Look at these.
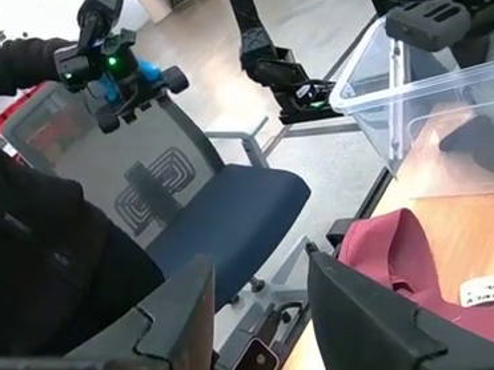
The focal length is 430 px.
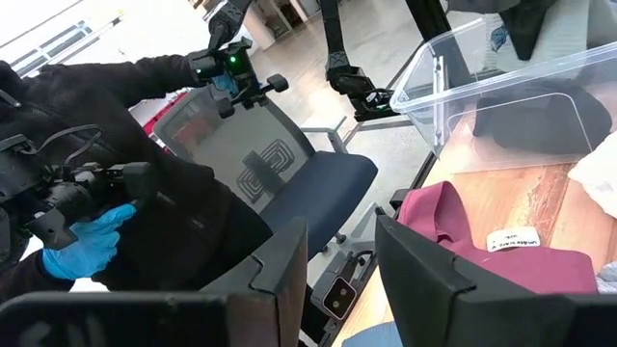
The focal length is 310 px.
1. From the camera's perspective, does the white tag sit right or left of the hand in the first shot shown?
right
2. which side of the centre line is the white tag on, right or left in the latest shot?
right
